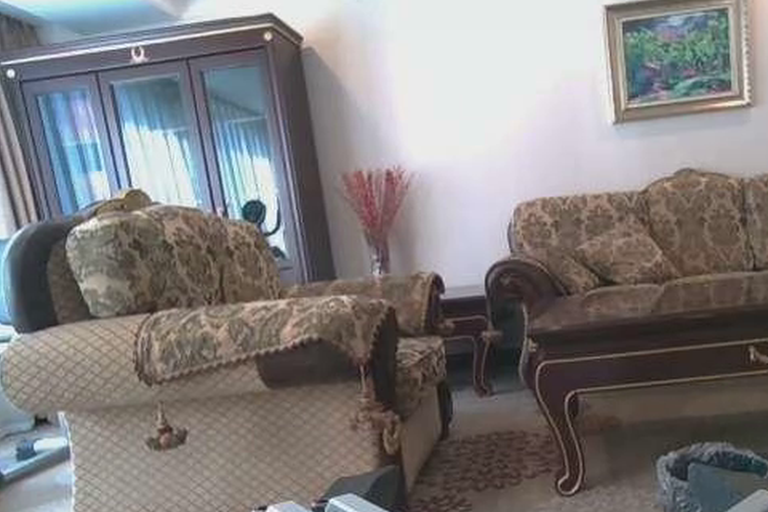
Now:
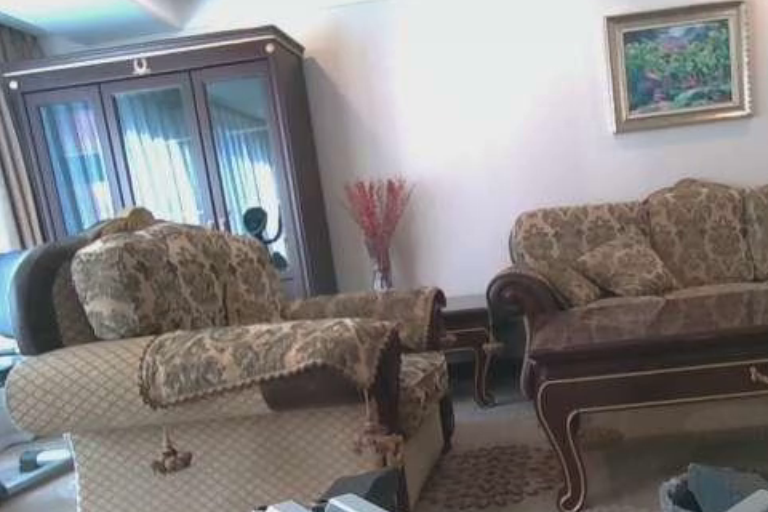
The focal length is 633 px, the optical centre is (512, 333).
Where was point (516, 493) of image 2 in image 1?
[513, 476]
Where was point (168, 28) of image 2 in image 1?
[166, 16]
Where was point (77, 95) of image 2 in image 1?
[75, 83]
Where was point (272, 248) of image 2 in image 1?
[271, 241]
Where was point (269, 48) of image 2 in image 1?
[267, 37]
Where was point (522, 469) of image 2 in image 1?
[520, 453]
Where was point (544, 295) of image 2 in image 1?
[543, 282]
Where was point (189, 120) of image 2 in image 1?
[187, 110]
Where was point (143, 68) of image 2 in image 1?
[140, 56]
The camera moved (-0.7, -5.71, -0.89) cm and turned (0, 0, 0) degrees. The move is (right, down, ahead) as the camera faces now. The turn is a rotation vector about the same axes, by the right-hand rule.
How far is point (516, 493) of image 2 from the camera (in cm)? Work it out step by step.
Same point in image 1: (513, 476)
Lens distortion: small
Without the rotation = (513, 476) rotated by (0, 0, 0) degrees = (513, 476)
Disparity in y = 476 − 493 = -17 px
Pixels from centre = 476 − 333 = 143 px
Depth = (focal length × move down − pixels from centre × move ahead) ÷ disparity = (633 × (-5.71) − 143 × (-0.89)) ÷ (-17) = (-3614.43 − (-127.27)) ÷ (-17) = -3487.16 ÷ (-17) = 205.1 cm
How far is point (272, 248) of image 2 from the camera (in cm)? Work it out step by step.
Same point in image 1: (271, 241)
Lens distortion: small
Without the rotation = (271, 241) rotated by (0, 0, 0) degrees = (271, 241)
Disparity in y = 241 − 248 = -7 px, too small to triangulate
Depth by eye ≈ 350.4 cm
